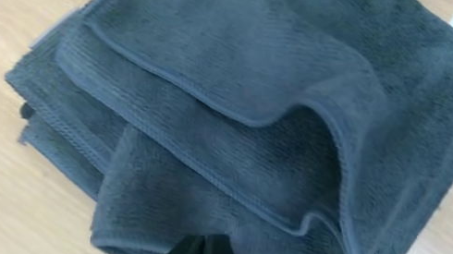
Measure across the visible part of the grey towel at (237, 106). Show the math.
Real span ≈ 18.9 cm
Edge pixels: (87, 5), (419, 229)
Span in the image = √((419 - 87)² + (229 - 5)²) = 400 px
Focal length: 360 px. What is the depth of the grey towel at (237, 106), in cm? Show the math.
Distance = focal length × real span / span in the image = 360 × 18.9 / 400 = 17.0 cm
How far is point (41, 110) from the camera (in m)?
0.172
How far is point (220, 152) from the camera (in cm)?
16.8
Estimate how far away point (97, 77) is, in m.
0.163
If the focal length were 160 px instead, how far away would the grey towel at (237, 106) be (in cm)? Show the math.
Distance = focal length × real span / span in the image = 160 × 18.9 / 400 = 7.6 cm
